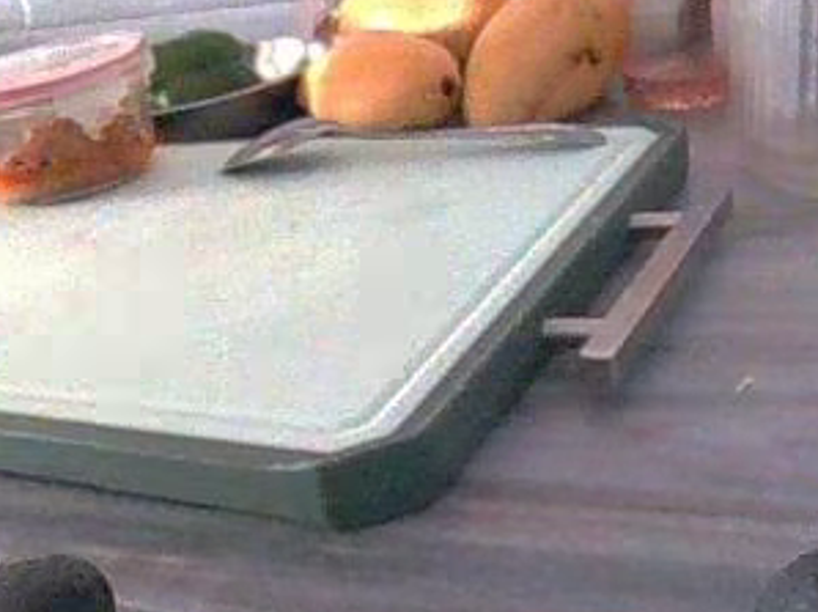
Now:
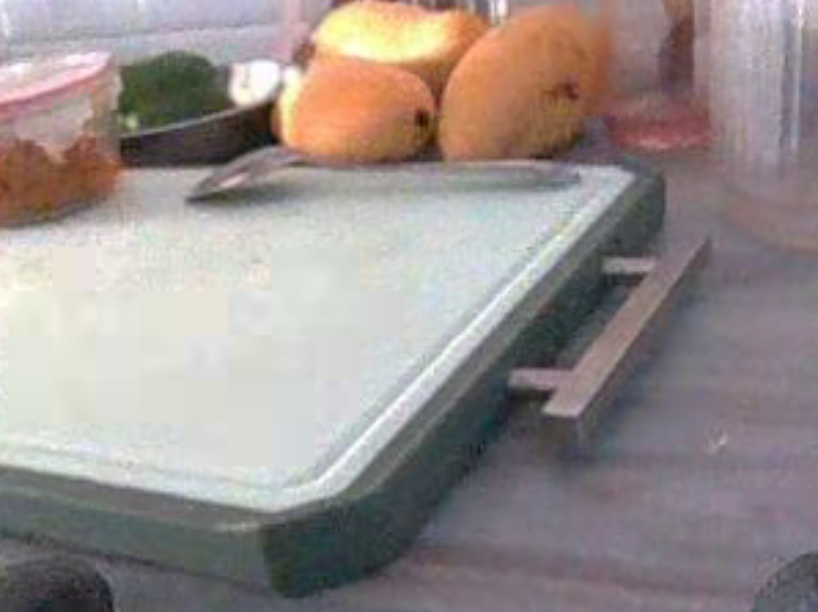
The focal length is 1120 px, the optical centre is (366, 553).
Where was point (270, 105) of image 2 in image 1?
[296, 79]
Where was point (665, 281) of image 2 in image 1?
[689, 233]
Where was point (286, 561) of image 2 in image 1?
[339, 498]
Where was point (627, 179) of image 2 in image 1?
[650, 138]
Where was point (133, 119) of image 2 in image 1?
[163, 96]
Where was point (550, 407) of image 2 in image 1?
[585, 352]
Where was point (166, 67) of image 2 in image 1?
[193, 45]
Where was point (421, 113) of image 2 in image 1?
[446, 82]
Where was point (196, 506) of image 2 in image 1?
[253, 450]
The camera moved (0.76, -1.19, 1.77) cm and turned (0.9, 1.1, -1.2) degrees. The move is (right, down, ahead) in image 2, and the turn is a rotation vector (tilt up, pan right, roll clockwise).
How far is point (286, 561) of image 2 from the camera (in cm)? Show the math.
In image 1: (339, 498)
Lens distortion: small
Corrected for the turn = (339, 498) rotated by (-0.9, -1.1, 1.2) degrees = (318, 515)
Parallax in y = 515 - 561 = -46 px
Pixels from centre = 515 - 553 = -38 px
Depth = (focal length × move down - pixels from centre × move ahead) / parallax = (1120 × (-1.19) - (-38) × 1.77) / (-46) = (-1332.8 - (-67.26)) / (-46) = -1265.54 / (-46) = 27.5 cm
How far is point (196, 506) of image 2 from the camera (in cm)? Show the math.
In image 1: (253, 450)
Lens distortion: small
Corrected for the turn = (253, 450) rotated by (-0.9, -1.1, 1.2) degrees = (233, 465)
Parallax in y = 465 - 506 = -41 px
Pixels from centre = 465 - 553 = -88 px
Depth = (focal length × move down - pixels from centre × move ahead) / parallax = (1120 × (-1.19) - (-88) × 1.77) / (-41) = (-1332.8 - (-155.76)) / (-41) = -1177.04 / (-41) = 28.7 cm
